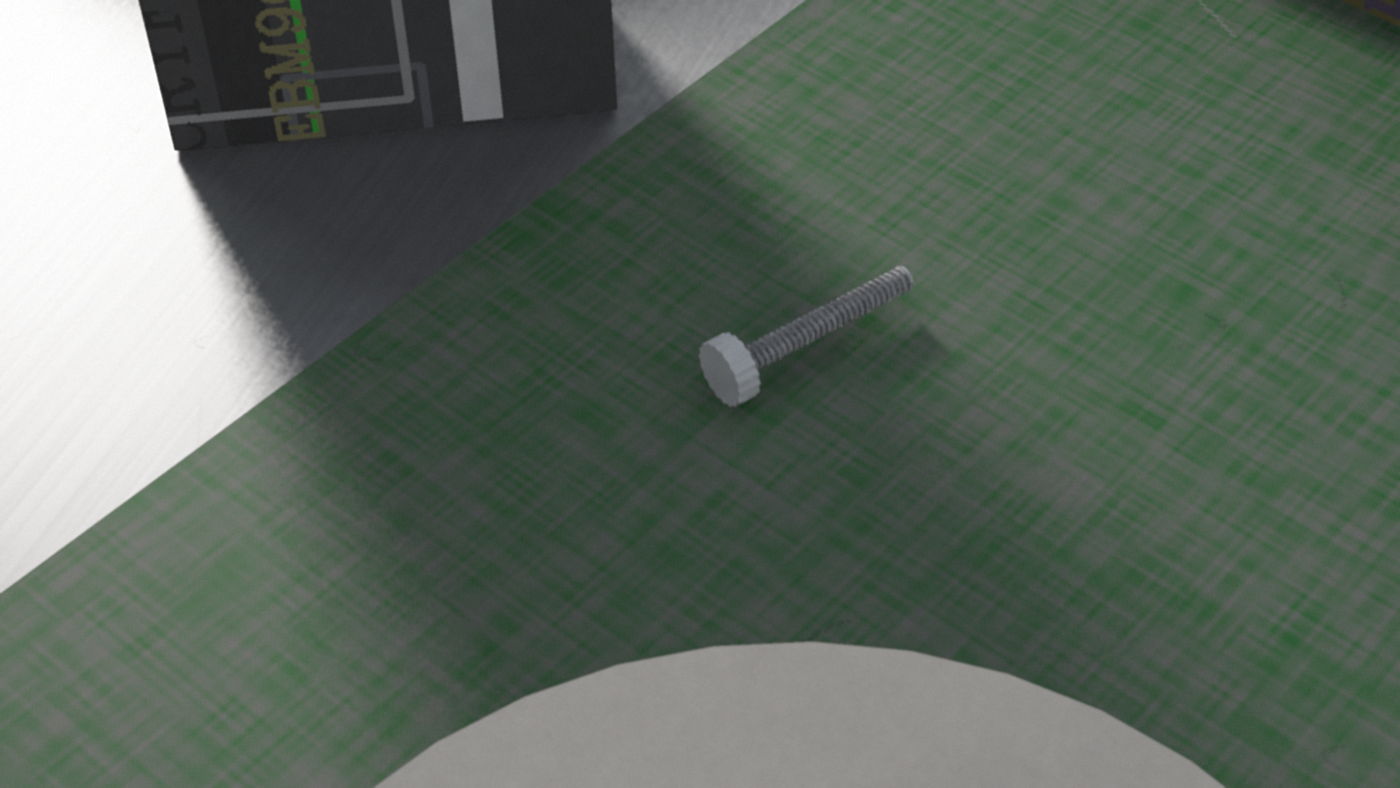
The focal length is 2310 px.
Which is at less depth: the bolt near (x=744, y=363) or the point at (x=845, y=7)?
The bolt near (x=744, y=363)

Which is at less depth: the point at (x=1138, y=324) or the point at (x=649, y=778)?
The point at (x=649, y=778)

please estimate depth for the point at (x=977, y=527)
30.0 cm

What distance separates the point at (x=674, y=477) from the camera?
30.7 cm

Estimate how far from the lens the point at (x=657, y=648) is.
28.8 cm

